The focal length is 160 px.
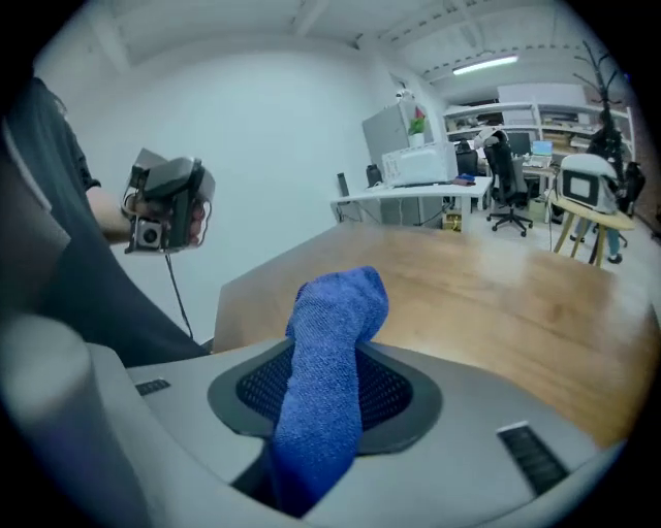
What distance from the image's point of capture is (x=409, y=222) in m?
1.574

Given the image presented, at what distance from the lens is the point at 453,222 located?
1.432 metres

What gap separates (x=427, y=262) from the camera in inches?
11.29

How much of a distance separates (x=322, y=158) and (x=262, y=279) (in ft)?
4.466

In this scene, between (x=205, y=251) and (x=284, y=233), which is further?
(x=284, y=233)

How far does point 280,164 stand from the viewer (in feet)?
3.764

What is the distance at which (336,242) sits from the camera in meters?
0.533

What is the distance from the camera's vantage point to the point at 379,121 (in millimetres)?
1211

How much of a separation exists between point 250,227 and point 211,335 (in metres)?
1.055

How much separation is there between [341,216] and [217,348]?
1514 millimetres

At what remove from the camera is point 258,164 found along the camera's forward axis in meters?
1.063

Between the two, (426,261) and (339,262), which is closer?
(426,261)

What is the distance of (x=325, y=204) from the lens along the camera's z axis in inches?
58.06

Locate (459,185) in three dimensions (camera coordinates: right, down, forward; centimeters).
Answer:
(73.0, -44.2, 67.6)

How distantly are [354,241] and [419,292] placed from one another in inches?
11.39

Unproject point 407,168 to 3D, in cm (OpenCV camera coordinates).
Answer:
(52.7, -64.1, 89.7)

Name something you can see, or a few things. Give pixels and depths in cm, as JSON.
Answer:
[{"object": "sock", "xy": [333, 352], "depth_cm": 8.9}]

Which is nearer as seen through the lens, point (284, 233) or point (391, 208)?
point (284, 233)
